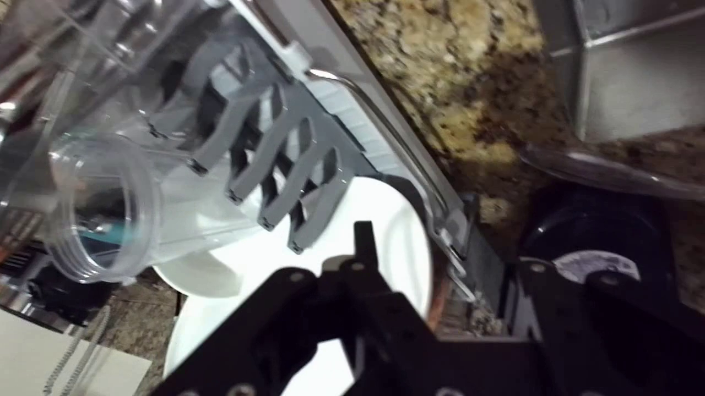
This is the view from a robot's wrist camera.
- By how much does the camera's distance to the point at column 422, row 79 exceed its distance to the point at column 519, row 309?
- The gap is 191 millimeters.
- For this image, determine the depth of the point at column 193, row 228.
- About 346 millimeters.
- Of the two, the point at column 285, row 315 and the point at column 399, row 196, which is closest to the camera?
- The point at column 285, row 315, it seems.
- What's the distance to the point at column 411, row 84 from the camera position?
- I'd estimate 321 millimeters.
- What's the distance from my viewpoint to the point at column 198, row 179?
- Depth: 320 millimeters.
